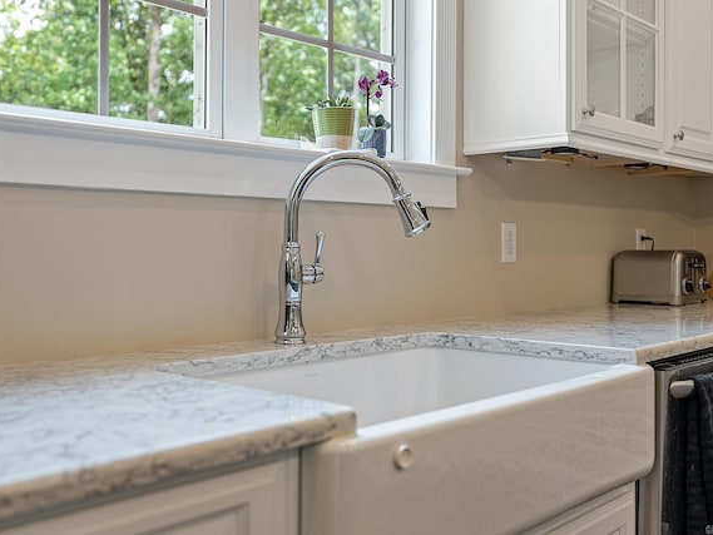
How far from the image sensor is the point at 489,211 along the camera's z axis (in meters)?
2.06

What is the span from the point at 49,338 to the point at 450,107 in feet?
3.73

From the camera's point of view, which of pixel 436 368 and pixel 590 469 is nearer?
pixel 590 469

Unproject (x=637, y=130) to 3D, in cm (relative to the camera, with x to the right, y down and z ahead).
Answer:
(74, -36, 205)

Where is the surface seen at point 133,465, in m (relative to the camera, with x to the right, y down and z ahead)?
(-0.19, 0.17, 0.65)

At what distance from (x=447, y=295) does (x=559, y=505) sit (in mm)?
918

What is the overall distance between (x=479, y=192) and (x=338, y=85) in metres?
0.46

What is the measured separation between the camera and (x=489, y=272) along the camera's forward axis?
2.07 metres

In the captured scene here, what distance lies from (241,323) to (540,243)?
1.09 m

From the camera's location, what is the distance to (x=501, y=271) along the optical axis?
2110mm

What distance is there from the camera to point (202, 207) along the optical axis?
1408 mm

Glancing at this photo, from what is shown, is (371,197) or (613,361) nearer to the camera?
(613,361)

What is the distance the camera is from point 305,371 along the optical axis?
1383 millimetres

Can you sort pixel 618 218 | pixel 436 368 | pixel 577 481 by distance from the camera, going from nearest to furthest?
1. pixel 577 481
2. pixel 436 368
3. pixel 618 218

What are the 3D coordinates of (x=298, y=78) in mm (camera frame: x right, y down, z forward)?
(-199, -654, 2669)

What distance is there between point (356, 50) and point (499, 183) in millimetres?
544

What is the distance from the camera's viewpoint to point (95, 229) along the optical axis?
126 cm

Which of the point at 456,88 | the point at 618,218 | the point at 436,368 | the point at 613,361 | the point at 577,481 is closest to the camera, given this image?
the point at 577,481

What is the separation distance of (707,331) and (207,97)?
118 cm

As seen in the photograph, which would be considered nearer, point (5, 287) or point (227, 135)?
point (5, 287)

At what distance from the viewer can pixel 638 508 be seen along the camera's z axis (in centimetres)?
139

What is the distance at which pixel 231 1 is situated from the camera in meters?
1.52

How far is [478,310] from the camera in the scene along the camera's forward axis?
203 centimetres
